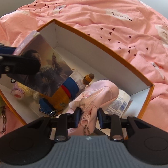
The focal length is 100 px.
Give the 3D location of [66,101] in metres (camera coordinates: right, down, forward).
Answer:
(-0.041, 0.040, 0.222)

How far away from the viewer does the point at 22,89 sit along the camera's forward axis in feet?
0.646

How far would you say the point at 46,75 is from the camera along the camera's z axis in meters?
0.119

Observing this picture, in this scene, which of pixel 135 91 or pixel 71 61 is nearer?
pixel 135 91

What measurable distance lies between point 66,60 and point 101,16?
0.283 metres

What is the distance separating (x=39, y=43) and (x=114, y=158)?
0.114 metres

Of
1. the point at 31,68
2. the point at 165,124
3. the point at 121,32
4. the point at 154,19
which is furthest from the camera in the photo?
the point at 154,19

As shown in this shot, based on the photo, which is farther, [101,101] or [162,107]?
[162,107]

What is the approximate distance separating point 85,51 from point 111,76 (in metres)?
0.099

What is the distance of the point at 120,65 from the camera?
0.201m

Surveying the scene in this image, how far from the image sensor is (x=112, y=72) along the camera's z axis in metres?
0.244

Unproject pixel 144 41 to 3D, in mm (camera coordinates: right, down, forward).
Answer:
(271, -196, 341)

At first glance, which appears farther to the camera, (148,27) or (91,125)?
(148,27)

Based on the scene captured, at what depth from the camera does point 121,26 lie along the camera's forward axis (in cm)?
36.4

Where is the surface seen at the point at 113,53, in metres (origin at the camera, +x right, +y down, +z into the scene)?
(0.061, -0.065, 0.185)

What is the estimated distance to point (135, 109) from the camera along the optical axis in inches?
7.37

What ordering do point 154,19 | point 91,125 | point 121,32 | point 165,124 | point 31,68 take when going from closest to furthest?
1. point 31,68
2. point 91,125
3. point 165,124
4. point 121,32
5. point 154,19

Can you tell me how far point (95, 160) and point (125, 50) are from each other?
331 mm

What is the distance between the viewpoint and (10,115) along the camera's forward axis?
0.663 ft

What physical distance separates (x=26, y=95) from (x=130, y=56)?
342 mm

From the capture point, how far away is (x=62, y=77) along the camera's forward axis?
0.143 metres

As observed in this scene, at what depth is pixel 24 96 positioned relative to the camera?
0.218 metres
